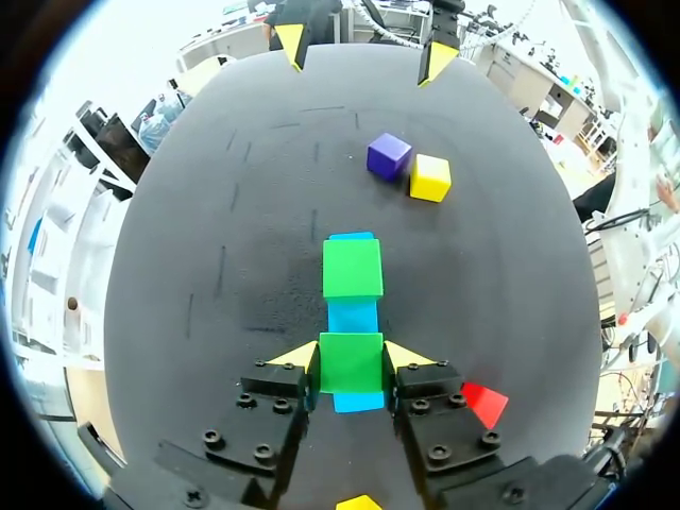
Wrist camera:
**Estimate depth: pixel (180, 214).**
I'd estimate 19.5 cm.

**Please report the distance between the lens and pixel (342, 164).**
That's 21.2 cm.

**Camera-to-green cube @ (351, 368) range?**
The green cube @ (351, 368) sits about 9.6 cm away.

**Pixel (199, 415) is how far from the camera?**
The camera is 12.8 cm from pixel (199, 415).

**Pixel (176, 258) is it farther from camera than pixel (522, 153)?**
No.

**Distance of pixel (403, 179) from the lens?**
I'd estimate 20.6 cm.

